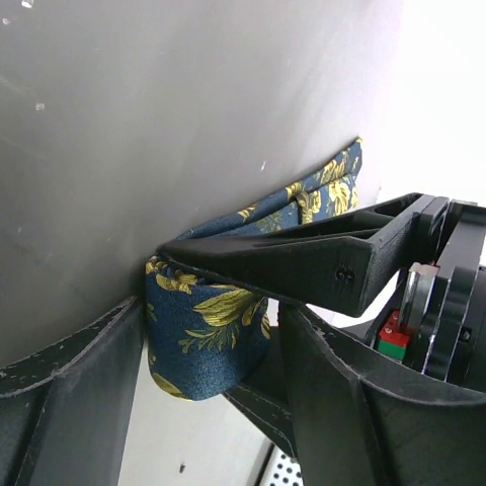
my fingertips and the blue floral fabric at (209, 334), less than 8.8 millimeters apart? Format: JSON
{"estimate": false}
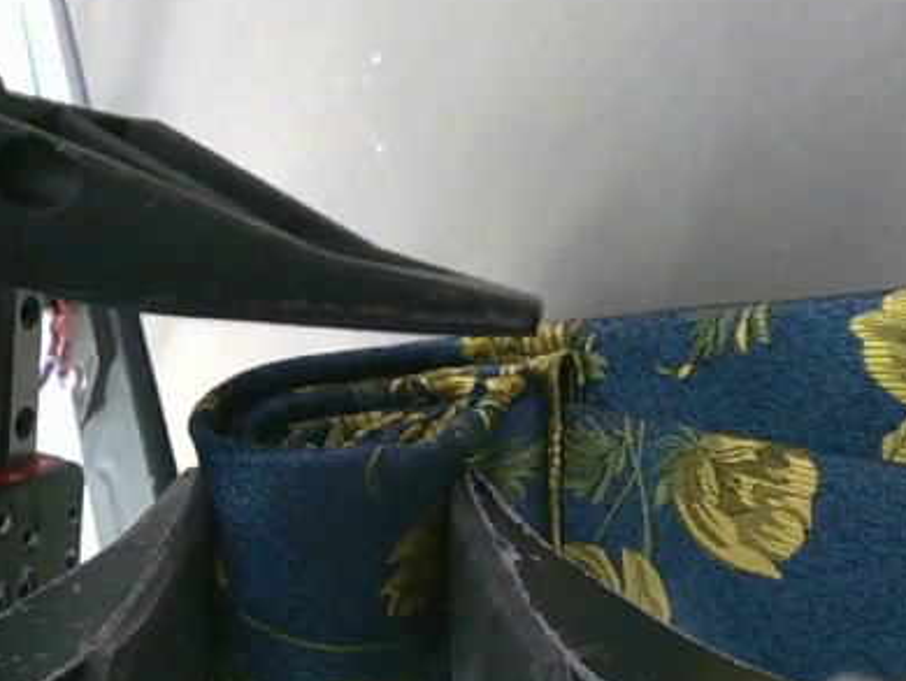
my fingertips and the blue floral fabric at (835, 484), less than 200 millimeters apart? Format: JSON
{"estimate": true}
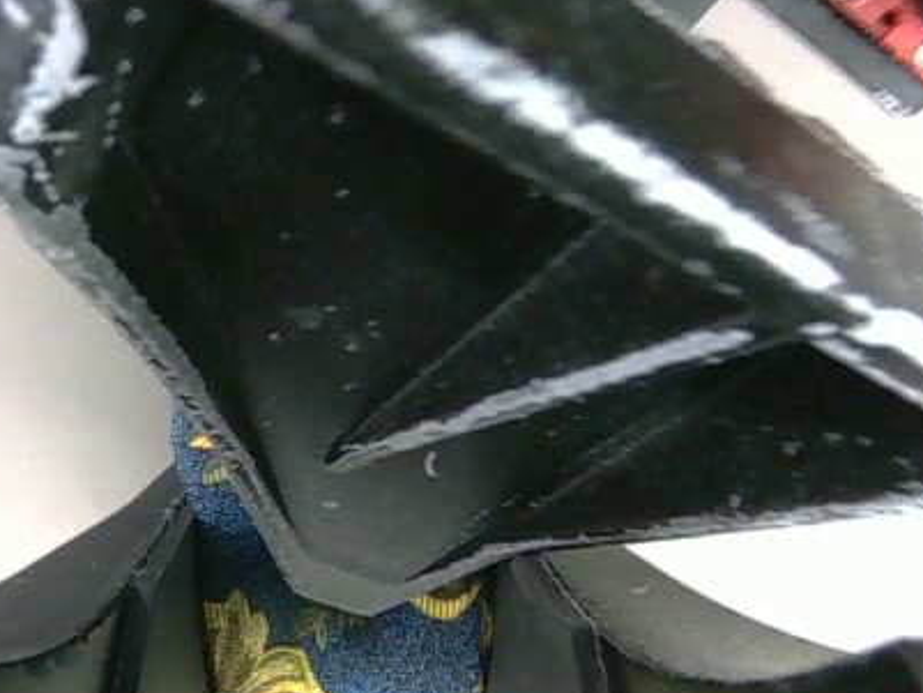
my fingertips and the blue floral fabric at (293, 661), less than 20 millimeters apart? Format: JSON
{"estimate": false}
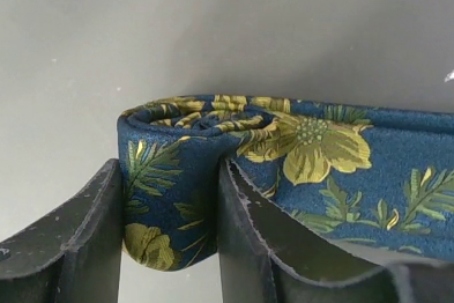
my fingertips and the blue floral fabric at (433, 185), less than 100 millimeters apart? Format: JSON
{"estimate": true}
